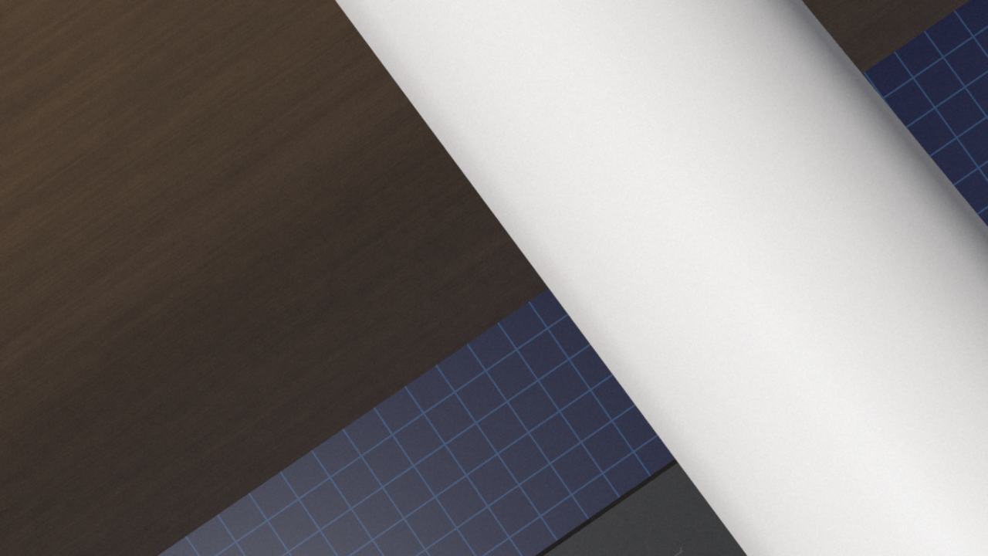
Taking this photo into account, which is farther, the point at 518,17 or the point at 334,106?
the point at 334,106

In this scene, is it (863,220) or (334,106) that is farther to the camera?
(334,106)

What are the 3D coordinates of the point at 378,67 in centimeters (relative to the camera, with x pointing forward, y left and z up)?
(115.5, 4.4, 8.1)

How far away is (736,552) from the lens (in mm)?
1177

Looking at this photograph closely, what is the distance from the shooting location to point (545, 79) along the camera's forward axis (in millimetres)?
507

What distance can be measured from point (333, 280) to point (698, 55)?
1040 mm

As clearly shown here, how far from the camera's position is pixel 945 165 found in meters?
2.16

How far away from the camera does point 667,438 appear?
51.0 cm

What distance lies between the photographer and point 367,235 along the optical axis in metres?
1.48

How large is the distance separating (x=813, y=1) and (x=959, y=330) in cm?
124.2

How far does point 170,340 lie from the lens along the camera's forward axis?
1.40 metres

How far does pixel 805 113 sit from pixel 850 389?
1.97 inches

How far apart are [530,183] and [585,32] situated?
0.091 feet

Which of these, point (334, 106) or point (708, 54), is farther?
point (334, 106)

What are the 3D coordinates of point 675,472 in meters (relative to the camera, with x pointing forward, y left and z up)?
(1.181, -0.071, -0.076)

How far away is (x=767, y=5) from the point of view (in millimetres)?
512

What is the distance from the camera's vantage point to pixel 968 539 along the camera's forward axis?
465 millimetres

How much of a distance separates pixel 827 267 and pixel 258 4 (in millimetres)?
503

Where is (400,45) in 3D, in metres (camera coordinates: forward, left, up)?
(0.530, 0.016, 0.041)

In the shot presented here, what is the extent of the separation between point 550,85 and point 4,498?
1.04m

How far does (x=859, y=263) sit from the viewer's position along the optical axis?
1.585 ft
